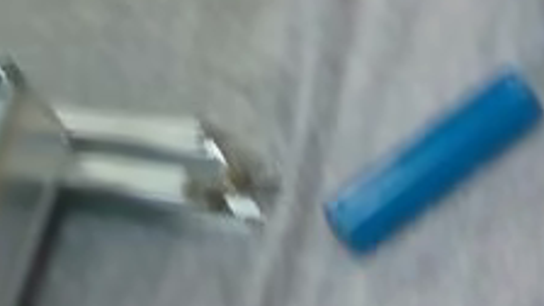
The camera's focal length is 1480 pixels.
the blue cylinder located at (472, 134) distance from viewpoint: 404 millimeters
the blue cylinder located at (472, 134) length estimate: 66 millimeters
